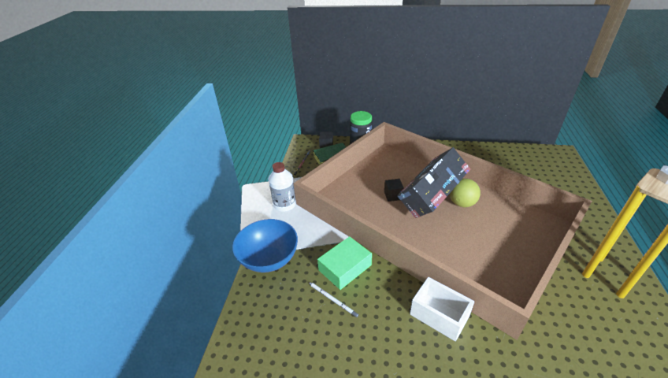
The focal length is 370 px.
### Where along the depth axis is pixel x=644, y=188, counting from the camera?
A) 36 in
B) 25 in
B

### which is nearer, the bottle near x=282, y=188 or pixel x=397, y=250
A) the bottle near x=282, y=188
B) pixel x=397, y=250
B

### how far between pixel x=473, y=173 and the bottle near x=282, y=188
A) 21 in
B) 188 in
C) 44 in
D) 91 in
A

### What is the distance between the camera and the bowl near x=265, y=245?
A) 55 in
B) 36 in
B

